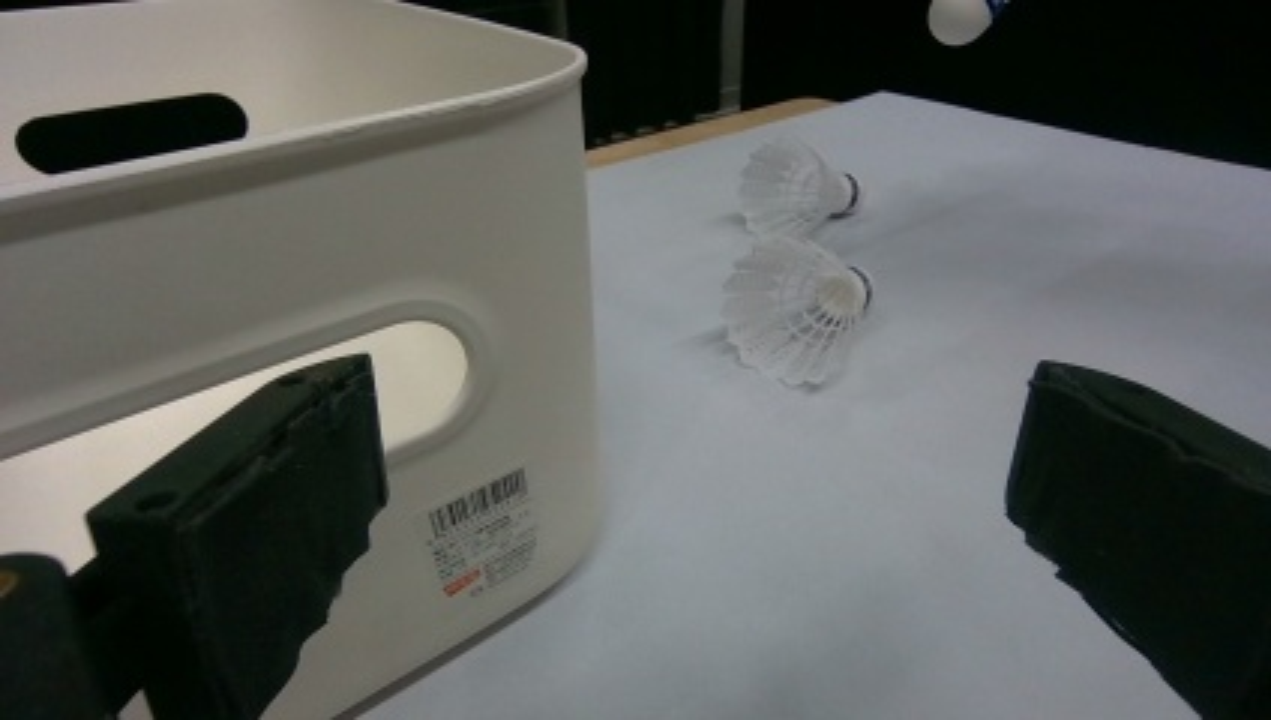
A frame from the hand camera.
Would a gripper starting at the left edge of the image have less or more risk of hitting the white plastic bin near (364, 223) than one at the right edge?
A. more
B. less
A. more
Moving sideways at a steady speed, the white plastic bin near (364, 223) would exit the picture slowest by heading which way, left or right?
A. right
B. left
A. right
